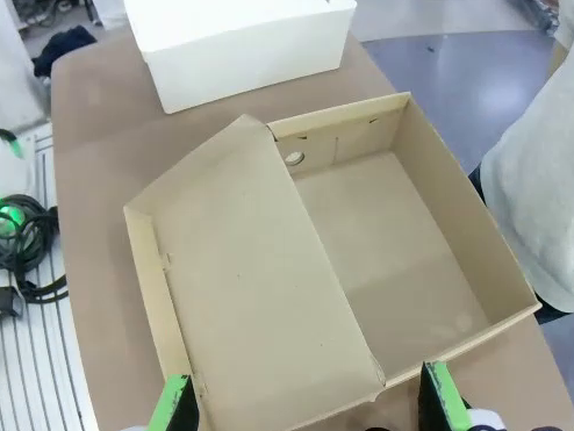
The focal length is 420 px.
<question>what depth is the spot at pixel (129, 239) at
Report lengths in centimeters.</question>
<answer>56.1cm</answer>
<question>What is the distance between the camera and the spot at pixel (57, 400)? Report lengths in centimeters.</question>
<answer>54.8cm</answer>
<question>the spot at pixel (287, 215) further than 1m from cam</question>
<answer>no</answer>
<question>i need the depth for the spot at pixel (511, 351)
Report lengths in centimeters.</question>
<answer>49.4cm</answer>
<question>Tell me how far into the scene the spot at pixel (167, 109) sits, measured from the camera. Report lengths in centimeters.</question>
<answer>66.7cm</answer>
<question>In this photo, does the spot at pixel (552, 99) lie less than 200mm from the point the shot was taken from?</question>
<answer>no</answer>
